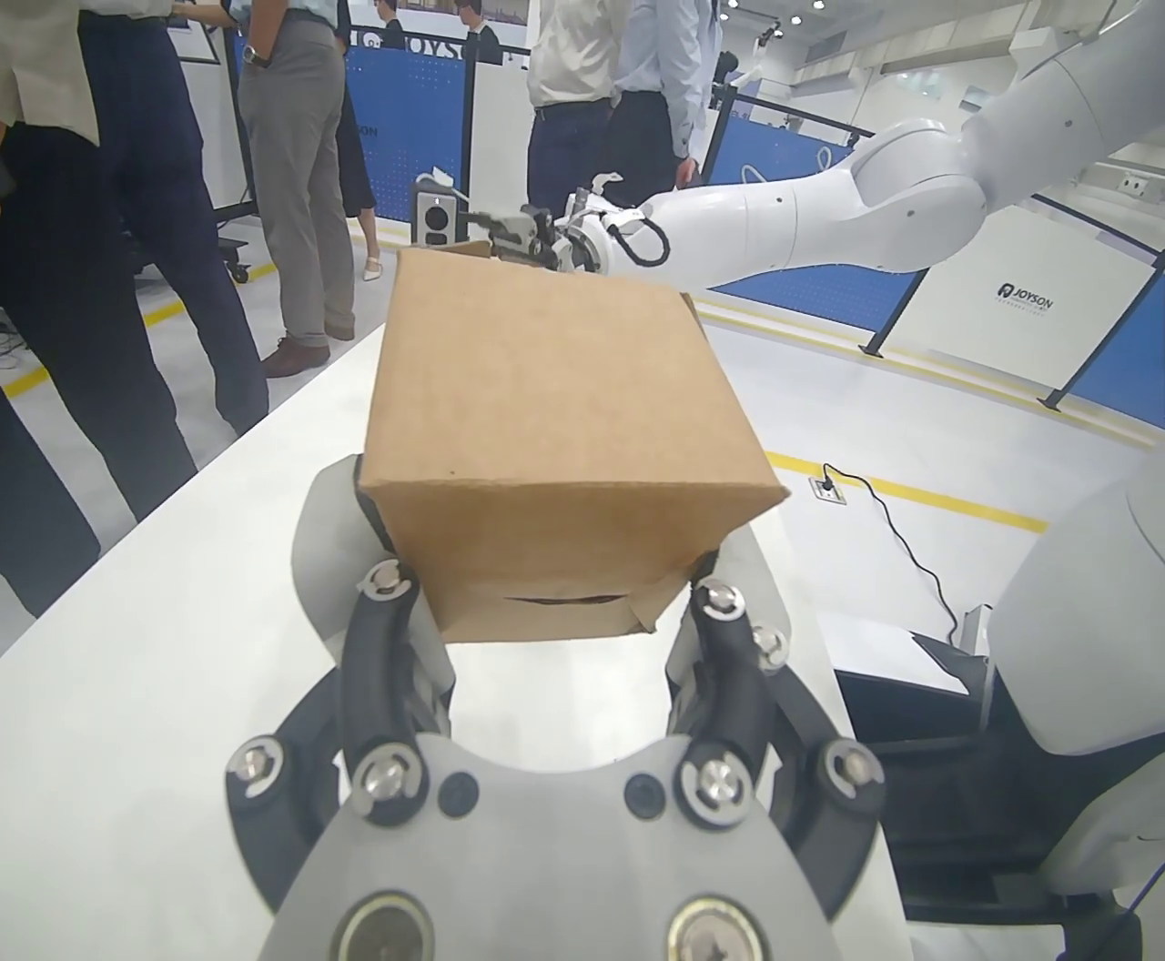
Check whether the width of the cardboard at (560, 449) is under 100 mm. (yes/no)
Yes
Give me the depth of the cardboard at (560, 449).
0.080 m
